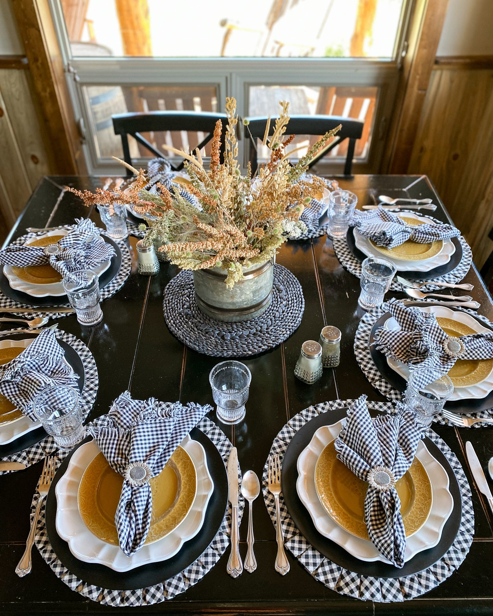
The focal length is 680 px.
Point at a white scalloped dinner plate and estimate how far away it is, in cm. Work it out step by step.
Location: (114, 552)
Edge pixels: (56, 523), (208, 503)
Size in the image = √((208 − 56)² + (523 − 503)²) = 153 px
Real size ≈ 28.3 cm
Distance from the camera = focal length × real size ÷ size in the image = 680 × 28.3 ÷ 153 = 125.8 cm
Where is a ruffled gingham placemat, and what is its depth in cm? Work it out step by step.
Location: (165, 585)
Edge pixels: (71, 589), (243, 500)
Size in the image = √((243 − 71)² + (589 − 500)²) = 194 px
Real size ≈ 34.6 cm
Distance from the camera = focal length × real size ÷ size in the image = 680 × 34.6 ÷ 194 = 121.3 cm
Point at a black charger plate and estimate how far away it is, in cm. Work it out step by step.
Location: (152, 568)
Edge pixels: (66, 567), (226, 499)
Size in the image = √((226 − 66)² + (567 − 499)²) = 174 px
Real size ≈ 31.6 cm
Distance from the camera = focal length × real size ÷ size in the image = 680 × 31.6 ÷ 174 = 123.5 cm
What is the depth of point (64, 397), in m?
1.424
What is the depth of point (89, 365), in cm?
159.1
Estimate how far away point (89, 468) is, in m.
1.336
